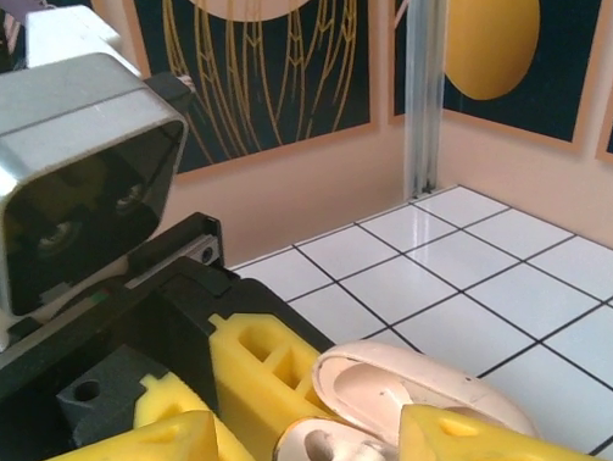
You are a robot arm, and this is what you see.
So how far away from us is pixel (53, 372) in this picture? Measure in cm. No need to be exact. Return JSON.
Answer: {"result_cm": 11}
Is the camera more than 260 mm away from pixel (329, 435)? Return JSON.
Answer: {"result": false}
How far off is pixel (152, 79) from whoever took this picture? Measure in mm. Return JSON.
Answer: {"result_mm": 111}
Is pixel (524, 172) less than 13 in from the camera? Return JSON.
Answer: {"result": false}
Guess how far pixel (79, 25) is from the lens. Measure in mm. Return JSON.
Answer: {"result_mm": 115}
